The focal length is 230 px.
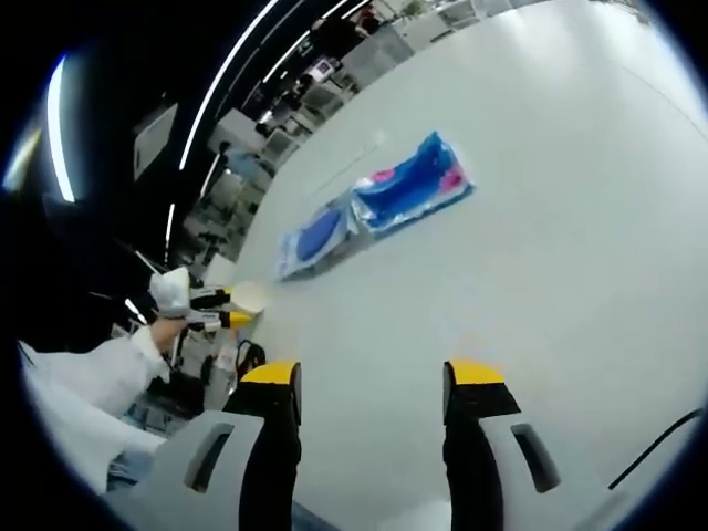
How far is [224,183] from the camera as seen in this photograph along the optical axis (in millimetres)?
4303

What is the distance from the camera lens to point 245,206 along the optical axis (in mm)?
4423

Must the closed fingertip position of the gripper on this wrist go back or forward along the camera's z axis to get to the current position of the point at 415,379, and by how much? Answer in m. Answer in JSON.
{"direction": "forward", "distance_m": 0.031}

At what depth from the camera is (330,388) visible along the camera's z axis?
0.213 m

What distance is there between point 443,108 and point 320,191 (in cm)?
30.0

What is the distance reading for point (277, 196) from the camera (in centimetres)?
81.3

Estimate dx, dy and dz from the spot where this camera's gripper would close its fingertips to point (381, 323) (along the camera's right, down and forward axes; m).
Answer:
(0.002, 0.004, 0.082)

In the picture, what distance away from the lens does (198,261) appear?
14.801ft

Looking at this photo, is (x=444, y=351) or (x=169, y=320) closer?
(x=444, y=351)

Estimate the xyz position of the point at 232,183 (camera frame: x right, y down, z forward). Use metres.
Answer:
(-2.936, -1.664, 4.360)

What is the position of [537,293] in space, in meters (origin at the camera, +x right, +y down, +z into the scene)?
(0.113, 0.023, 0.124)

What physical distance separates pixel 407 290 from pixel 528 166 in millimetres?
163

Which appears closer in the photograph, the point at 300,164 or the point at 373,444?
the point at 373,444

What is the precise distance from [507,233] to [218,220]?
5.814 m

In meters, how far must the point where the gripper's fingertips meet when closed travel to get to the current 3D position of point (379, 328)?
0.081

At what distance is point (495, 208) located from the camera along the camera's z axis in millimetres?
176

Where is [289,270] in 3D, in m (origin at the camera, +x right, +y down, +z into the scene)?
(-0.130, 0.020, 0.382)

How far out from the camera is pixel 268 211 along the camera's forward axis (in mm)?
802

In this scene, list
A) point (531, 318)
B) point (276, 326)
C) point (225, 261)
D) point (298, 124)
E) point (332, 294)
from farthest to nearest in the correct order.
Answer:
point (298, 124) > point (225, 261) > point (276, 326) > point (332, 294) > point (531, 318)

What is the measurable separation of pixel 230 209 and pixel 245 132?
1.854 meters

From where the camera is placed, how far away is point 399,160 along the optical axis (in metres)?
0.317

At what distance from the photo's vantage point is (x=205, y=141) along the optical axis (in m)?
3.886

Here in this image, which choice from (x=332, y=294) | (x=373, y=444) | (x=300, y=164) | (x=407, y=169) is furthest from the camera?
(x=300, y=164)

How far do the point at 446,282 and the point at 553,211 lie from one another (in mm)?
107

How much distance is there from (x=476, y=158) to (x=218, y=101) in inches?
230.14

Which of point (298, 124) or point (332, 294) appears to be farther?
point (298, 124)

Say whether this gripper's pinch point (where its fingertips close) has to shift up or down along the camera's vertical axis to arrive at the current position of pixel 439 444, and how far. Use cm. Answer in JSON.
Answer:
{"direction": "down", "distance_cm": 7.3}
